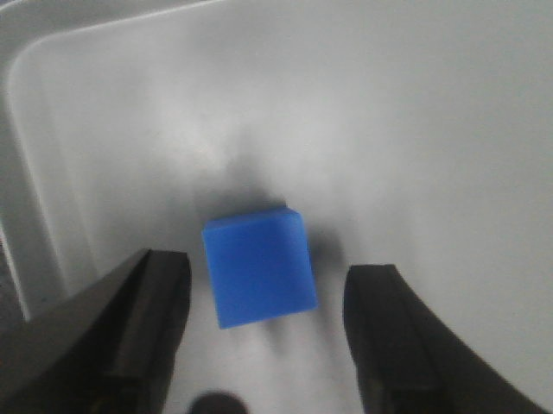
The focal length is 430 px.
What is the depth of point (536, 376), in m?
0.198
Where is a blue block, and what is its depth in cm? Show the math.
Pixel: (257, 254)
Endpoints: (210, 275), (308, 257)
Size in the image = sqrt((308 - 210)**2 + (275 - 257)**2) = 100 px
Real size ~ 3.4 cm
Depth = focal length * real size / size in the image = 430 * 3.4 / 100 = 14.6 cm
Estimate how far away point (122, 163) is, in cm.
18.0
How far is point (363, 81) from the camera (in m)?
0.189
